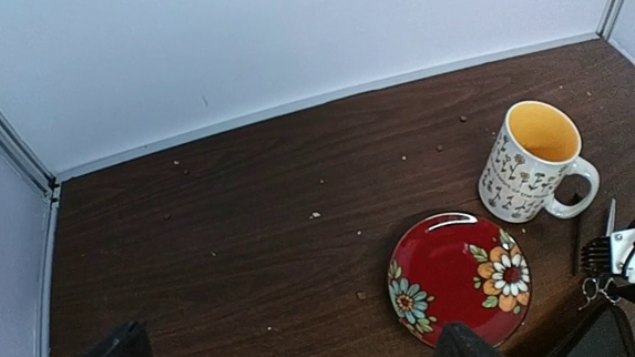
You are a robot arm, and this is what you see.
Query: To bring the patterned mug over to the saucer located at [459, 269], does the robot need to move it down or up in the image?
Result: Down
Query: Determine whether the gripper fingers lie to the left or right of the saucer located at [459, 269] in image coordinates.
Result: Left
Query: If we drive the gripper forward 300 mm, do the fingertips go past the point where they'd be even with the saucer located at [459, 269]? (yes/no)
Result: Yes
Query: Gripper needs clearance from the patterned mug. Right or left?
Result: Left
Query: Is advancing the gripper 500 mm enough to take its fingertips past the patterned mug? (yes/no)
Result: Yes
